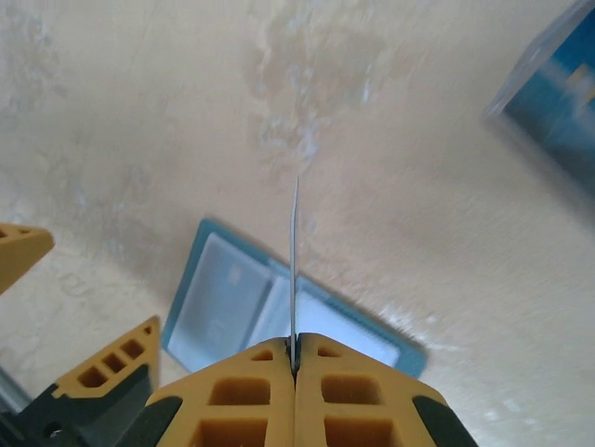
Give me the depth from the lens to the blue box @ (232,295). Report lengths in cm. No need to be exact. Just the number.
23
